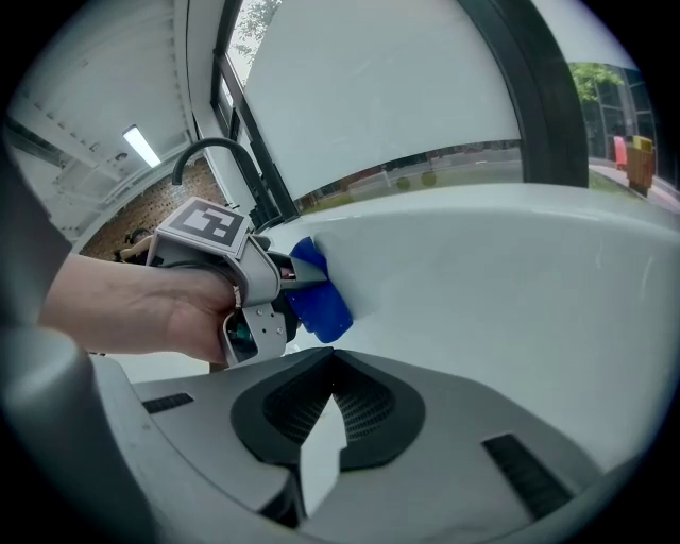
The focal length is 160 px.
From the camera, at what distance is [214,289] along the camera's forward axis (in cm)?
9.7

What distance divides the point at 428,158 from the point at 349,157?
38.8 centimetres

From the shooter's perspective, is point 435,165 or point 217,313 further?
point 435,165

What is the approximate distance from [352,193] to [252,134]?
1.115 metres

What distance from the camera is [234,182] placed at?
5.589ft

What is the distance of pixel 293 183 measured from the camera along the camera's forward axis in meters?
1.164

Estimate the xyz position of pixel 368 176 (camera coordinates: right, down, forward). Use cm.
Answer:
(14.0, -45.5, 68.7)

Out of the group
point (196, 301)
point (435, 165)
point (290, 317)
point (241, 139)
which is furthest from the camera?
point (241, 139)

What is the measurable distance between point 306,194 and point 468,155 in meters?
1.053

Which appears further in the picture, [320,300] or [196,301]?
[320,300]

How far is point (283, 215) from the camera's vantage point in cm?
33.0

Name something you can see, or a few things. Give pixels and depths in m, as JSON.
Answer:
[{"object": "cloth", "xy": [320, 299], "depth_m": 0.201}]

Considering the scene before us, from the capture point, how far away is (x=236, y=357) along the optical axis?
0.098 metres

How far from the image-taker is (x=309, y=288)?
0.654 ft

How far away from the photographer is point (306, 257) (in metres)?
0.212

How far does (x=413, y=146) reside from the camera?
455 millimetres

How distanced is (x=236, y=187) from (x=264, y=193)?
1997 millimetres

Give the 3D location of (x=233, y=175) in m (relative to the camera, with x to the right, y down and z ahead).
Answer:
(-1.372, -1.261, 1.672)
